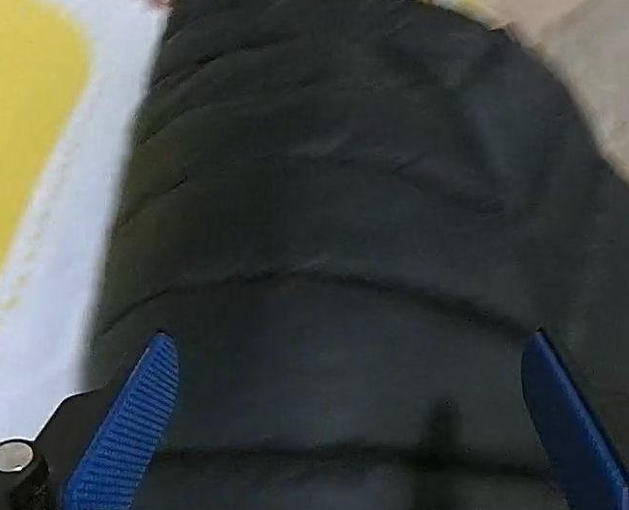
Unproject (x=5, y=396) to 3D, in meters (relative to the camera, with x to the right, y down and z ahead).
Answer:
(-0.103, 0.049, 0.174)

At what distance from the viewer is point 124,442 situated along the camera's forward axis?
91 millimetres

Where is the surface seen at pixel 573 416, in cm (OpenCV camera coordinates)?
(4.1, 2.7, 8.6)

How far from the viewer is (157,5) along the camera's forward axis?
0.354 m

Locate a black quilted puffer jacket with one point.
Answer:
(371, 180)

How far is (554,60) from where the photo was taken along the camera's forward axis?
1132mm

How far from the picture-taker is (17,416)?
174mm

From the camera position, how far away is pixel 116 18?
0.318 m

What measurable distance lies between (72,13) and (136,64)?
48 mm

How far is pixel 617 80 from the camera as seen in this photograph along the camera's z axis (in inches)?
39.89

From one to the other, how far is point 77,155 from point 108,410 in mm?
193

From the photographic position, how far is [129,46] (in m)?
0.315

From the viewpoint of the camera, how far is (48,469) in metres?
0.074
